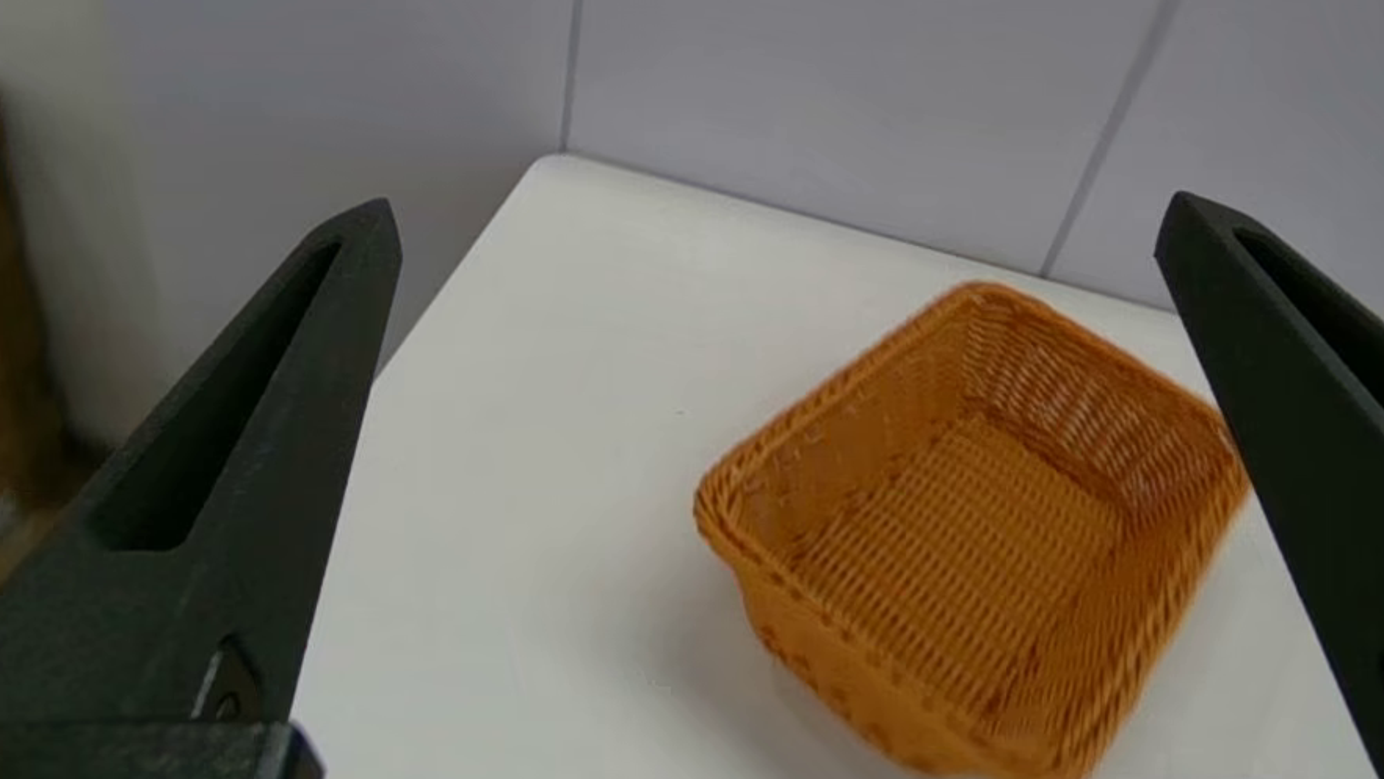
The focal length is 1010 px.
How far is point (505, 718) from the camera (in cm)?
45.4
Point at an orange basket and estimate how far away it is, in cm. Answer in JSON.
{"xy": [966, 518], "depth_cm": 59.4}
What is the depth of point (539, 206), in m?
0.76
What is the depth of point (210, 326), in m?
1.06
